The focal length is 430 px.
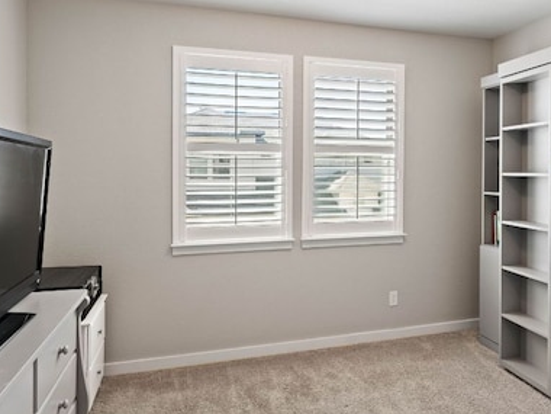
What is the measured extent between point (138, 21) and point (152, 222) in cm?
140

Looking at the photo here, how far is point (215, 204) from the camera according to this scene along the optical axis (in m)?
3.21

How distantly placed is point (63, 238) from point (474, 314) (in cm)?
342

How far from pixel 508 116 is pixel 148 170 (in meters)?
2.63

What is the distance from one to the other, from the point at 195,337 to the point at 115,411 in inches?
29.2

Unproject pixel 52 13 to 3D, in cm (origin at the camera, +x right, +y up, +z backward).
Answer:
(-146, 127, -283)

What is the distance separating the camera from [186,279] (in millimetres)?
3194

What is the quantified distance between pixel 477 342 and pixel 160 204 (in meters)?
2.77

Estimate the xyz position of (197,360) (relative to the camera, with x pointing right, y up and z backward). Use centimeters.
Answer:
(-56, -110, -324)

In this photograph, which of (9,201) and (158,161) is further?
(158,161)

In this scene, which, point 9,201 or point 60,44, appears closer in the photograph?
point 9,201

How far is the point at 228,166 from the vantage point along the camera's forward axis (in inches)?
126

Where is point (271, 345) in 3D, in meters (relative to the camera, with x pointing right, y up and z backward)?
(-0.02, -1.04, -3.39)

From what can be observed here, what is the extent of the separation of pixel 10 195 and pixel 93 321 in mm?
1034

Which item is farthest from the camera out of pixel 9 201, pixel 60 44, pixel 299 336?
pixel 299 336

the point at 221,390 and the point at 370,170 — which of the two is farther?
the point at 370,170

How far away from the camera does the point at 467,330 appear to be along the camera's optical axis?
3.84m

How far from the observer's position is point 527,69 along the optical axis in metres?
2.82

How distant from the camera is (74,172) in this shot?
295 cm

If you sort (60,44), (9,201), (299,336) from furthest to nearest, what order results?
1. (299,336)
2. (60,44)
3. (9,201)

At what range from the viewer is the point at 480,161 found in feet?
12.4

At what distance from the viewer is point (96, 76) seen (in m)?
2.93

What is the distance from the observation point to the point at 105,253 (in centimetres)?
303
